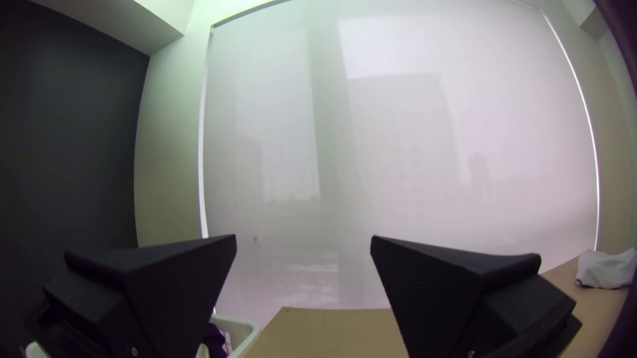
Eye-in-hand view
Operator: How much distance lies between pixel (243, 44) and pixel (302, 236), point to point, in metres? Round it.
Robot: Approximately 0.85 metres.
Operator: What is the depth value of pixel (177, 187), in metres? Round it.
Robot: Close to 0.93 metres.
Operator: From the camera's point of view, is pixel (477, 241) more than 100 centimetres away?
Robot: no
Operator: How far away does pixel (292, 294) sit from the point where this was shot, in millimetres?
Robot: It's roughly 727 millimetres from the lens.
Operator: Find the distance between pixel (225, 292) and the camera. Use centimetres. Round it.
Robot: Its depth is about 81 centimetres.
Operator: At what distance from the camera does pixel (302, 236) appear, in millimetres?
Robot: About 733 millimetres.
